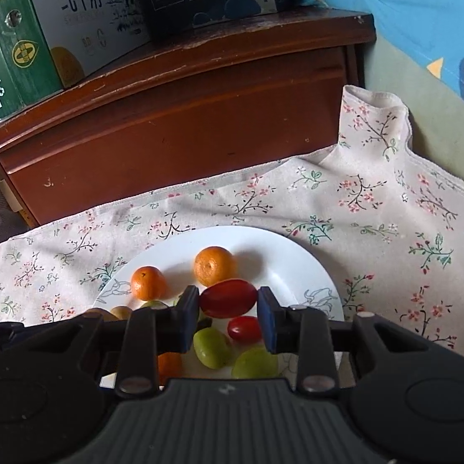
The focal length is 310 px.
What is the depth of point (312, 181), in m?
0.311
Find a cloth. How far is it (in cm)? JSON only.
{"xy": [418, 239], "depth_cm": 22.7}
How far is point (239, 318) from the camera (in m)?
0.204
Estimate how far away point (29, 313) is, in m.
0.281
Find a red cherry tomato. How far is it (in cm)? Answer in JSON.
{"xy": [228, 297], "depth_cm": 13.6}
